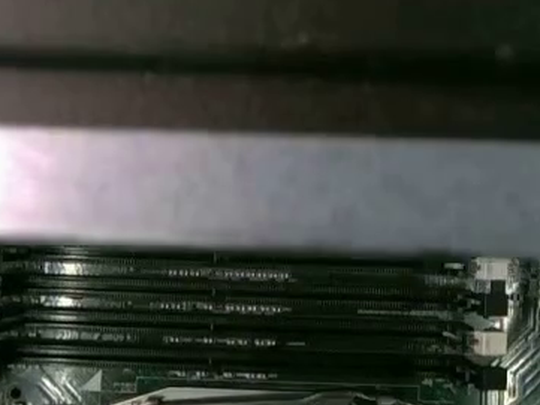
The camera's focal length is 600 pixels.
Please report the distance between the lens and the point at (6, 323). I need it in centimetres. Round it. 18 cm
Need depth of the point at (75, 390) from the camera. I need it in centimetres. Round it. 18 cm
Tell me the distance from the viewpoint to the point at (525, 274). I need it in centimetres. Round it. 18 cm
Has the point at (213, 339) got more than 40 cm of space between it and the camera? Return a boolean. False
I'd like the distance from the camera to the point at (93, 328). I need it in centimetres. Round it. 18 cm
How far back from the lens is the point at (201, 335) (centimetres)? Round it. 18 cm
